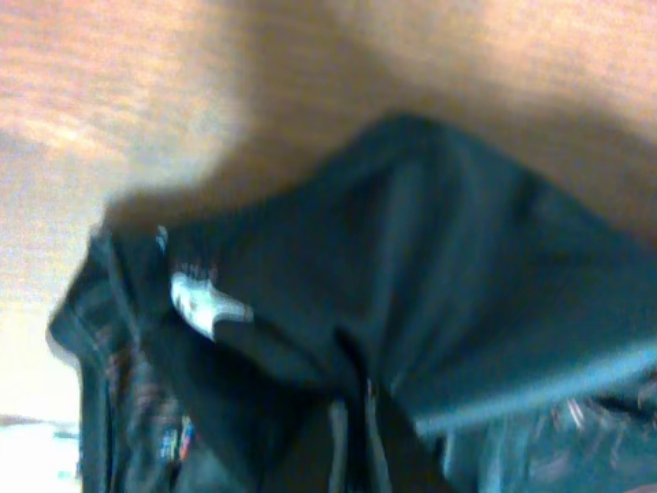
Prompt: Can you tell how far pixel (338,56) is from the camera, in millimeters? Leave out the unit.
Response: 199

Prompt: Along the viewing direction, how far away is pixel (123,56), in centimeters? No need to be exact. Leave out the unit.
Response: 19

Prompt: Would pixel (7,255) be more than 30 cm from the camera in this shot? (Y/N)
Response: N.

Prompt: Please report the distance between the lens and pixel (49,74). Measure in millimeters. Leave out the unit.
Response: 191

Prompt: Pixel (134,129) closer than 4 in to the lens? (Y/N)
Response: N.

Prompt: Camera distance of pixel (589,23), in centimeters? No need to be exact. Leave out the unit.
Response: 20

